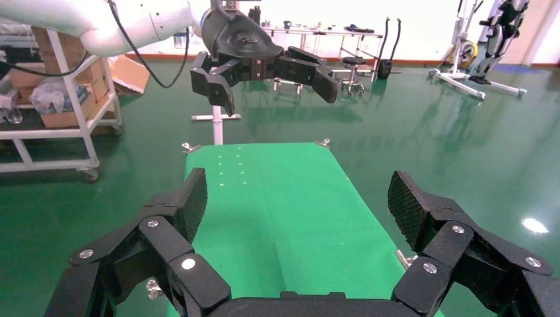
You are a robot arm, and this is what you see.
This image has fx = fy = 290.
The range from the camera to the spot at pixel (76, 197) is 75 inches.
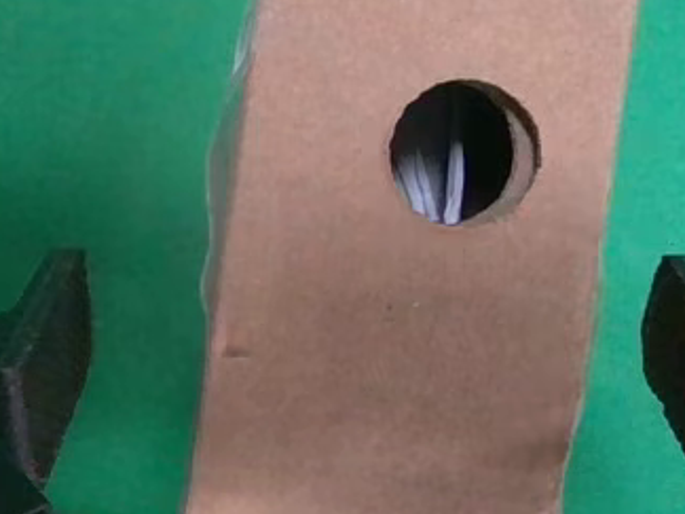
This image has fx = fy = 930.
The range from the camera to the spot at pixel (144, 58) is 14 inches.
